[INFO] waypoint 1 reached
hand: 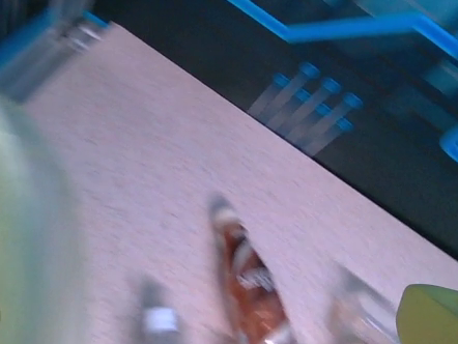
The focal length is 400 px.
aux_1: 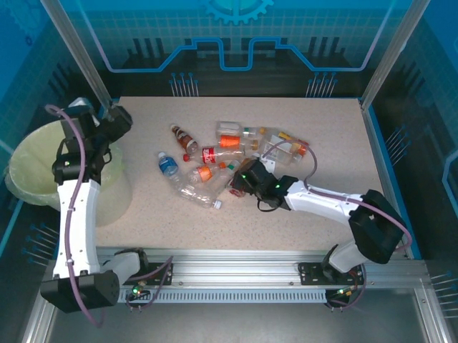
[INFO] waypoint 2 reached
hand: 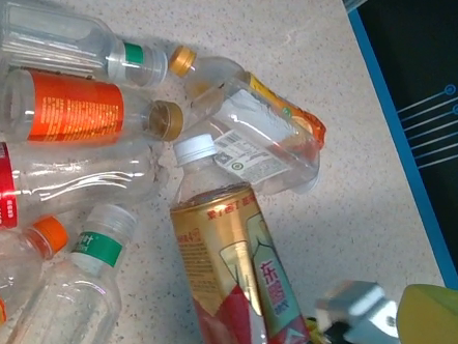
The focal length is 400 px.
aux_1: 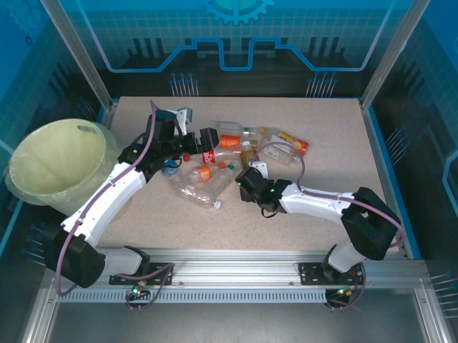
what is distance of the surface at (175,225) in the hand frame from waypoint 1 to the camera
19.1 inches.
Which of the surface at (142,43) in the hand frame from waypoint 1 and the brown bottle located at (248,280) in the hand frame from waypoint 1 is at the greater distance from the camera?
The surface at (142,43) in the hand frame from waypoint 1.
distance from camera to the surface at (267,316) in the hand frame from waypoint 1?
16.6 inches.
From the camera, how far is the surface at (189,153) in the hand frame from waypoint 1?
21.5 inches.
